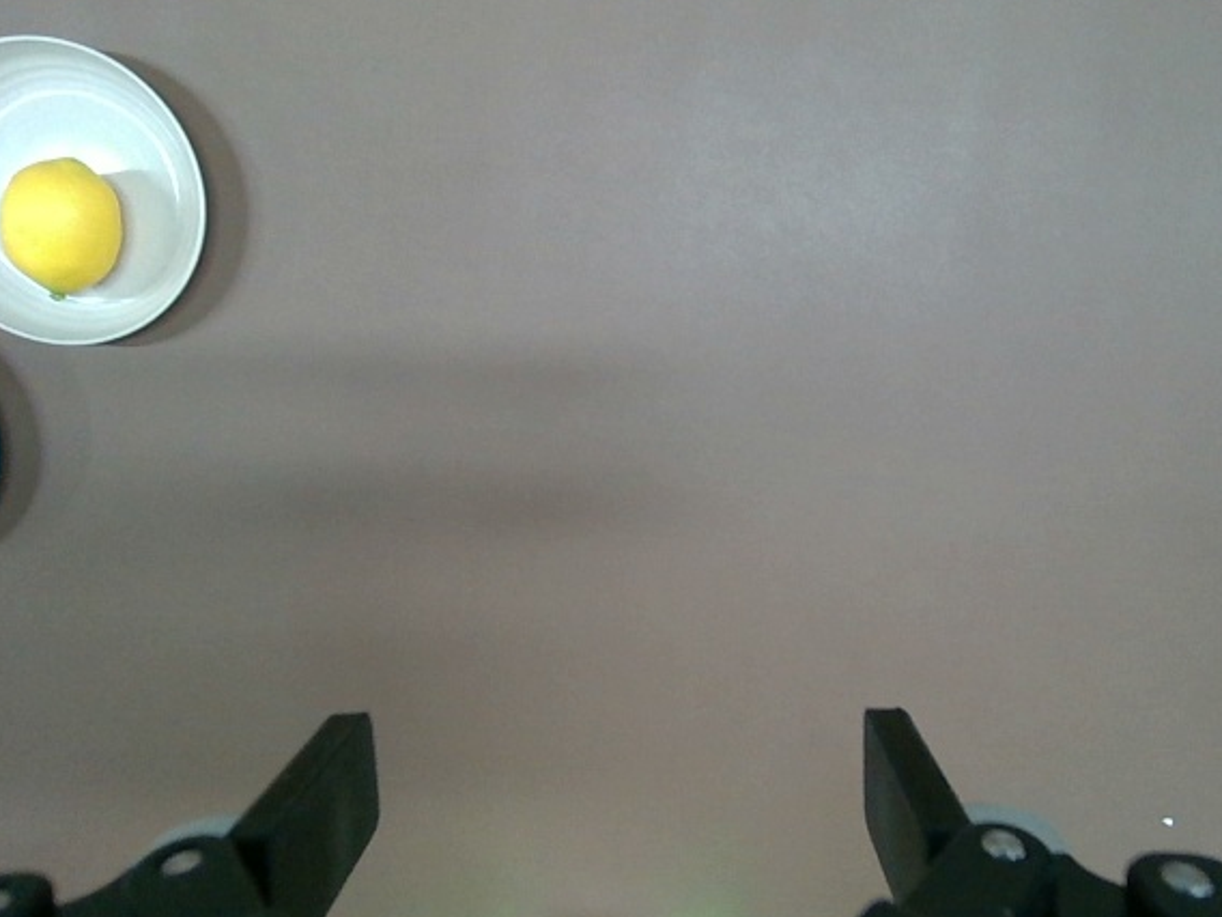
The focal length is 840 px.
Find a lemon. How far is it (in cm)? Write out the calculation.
Position in the image: (63, 224)
Endpoints: (26, 275), (98, 175)
Size in pixels = sqrt((98 - 26)**2 + (275 - 175)**2) = 123 px
Physical size ~ 7.6 cm
Depth = focal length * physical size / size in pixels = 840 * 7.6 / 123 = 51.9 cm
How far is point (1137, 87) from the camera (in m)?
0.565
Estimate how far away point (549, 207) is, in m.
0.573
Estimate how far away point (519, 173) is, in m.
0.569
